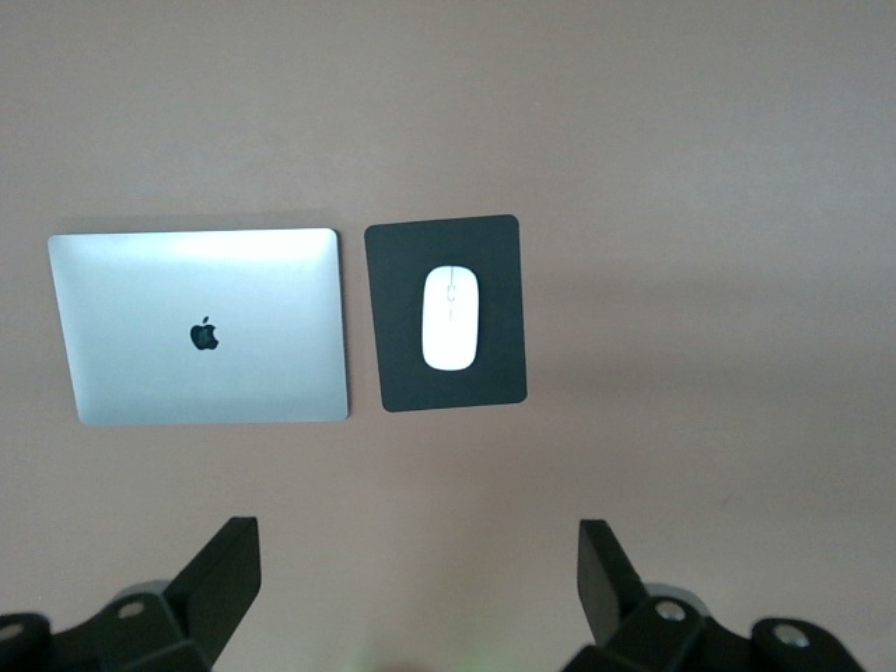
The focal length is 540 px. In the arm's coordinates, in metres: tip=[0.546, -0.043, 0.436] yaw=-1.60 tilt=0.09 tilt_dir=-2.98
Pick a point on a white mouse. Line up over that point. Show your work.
White mouse: pixel (450, 332)
Going straight down, the gripper lands at: (436, 332)
Gap right in the picture ~ 0.014 m
Gap up in the picture ~ -0.001 m
Picture right, in the arm's axes = (cos(yaw), sin(yaw)) = (cos(-1.60), sin(-1.60)) = (-0.029, -1.000)
Picture up, in the arm's axes = (-sin(yaw), cos(yaw)) = (1.000, -0.029)
Move = gap right * picture right + gap up * picture up = 0.014 * (-0.029, -1.000) + (-0.001) * (1.000, -0.029) = (-0.001, -0.014) m
Goal = tip + move = (0.546, -0.043) + (-0.001, -0.014) = (0.545, -0.057) m
Length of the move = sqrt((-0.001)**2 + (-0.014)**2) = 0.014 m
Lined up to begin with (within 0.02 m)? 0.014 < 0.02, so yes
